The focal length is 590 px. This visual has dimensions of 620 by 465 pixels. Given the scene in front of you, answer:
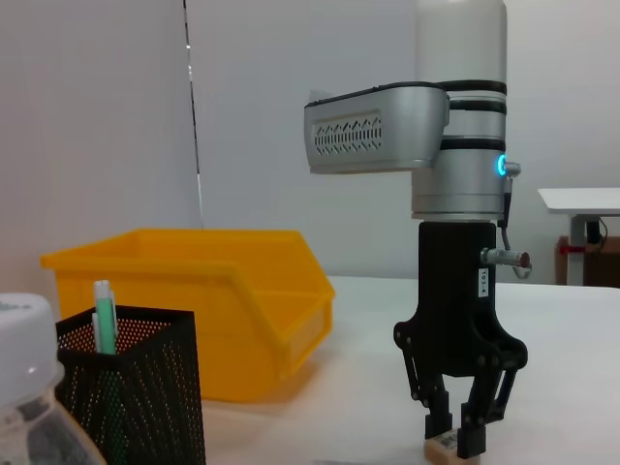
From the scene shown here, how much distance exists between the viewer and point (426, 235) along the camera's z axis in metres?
0.366

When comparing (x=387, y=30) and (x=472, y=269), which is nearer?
(x=472, y=269)

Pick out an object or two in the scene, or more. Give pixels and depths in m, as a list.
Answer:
- eraser (444, 446): 0.387 m

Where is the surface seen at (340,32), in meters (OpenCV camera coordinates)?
(0.052, -0.283, 0.828)

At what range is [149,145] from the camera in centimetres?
79.3

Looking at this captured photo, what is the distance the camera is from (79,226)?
67.1cm

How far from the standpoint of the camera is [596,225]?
1.998 metres

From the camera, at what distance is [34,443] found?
0.447 ft

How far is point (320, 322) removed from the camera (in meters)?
0.533

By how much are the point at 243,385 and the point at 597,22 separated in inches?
88.59

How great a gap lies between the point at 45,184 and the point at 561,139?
211.6cm

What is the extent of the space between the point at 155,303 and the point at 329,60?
0.497m

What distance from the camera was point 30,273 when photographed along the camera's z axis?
0.606m

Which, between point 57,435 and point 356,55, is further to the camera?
point 356,55

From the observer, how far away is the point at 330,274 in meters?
0.910

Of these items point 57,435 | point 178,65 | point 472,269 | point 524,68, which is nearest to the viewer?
point 57,435

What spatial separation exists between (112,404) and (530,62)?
90.31 inches

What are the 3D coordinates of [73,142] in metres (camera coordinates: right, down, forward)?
(-0.255, -0.102, 0.658)
